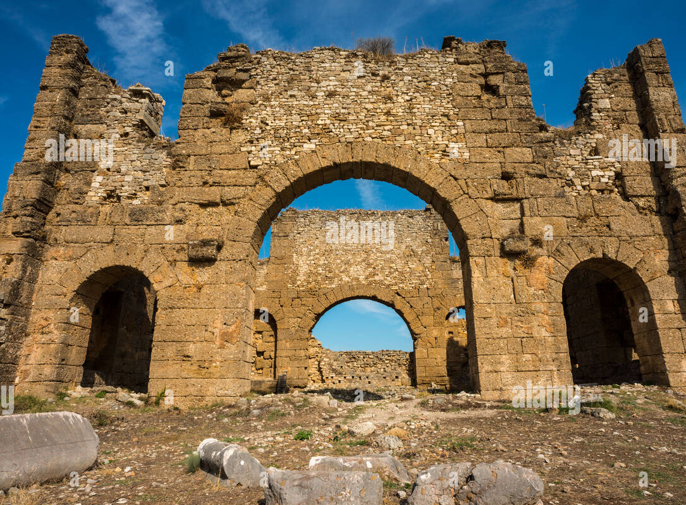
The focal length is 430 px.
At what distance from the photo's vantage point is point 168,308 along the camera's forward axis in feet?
25.9

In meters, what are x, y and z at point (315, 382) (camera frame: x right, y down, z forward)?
(-1.03, 5.02, 16.58)

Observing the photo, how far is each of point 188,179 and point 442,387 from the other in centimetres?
970

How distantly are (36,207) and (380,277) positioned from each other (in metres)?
10.2

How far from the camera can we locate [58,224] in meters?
8.50

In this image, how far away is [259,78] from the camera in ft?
30.6

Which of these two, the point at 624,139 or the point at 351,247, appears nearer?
the point at 624,139

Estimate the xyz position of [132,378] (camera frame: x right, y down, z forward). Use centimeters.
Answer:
(-516, 311, 1078)

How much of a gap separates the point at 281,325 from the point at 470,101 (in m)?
9.57

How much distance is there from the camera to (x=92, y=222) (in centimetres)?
848

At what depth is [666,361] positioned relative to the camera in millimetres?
7168

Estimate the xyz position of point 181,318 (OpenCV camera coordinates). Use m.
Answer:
(-2.86, 1.18, 7.81)

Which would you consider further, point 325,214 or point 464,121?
point 325,214

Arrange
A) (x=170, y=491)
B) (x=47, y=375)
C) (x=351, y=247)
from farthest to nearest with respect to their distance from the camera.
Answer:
(x=351, y=247), (x=47, y=375), (x=170, y=491)

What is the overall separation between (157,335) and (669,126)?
1047 cm

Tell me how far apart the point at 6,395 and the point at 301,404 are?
4744mm

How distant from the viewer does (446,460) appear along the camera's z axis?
14.3 ft

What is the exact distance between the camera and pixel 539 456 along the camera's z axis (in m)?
4.36

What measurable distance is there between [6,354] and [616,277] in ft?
36.1

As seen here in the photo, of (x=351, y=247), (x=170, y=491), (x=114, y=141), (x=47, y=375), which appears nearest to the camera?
(x=170, y=491)

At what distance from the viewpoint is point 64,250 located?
834 centimetres

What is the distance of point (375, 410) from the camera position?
683 centimetres
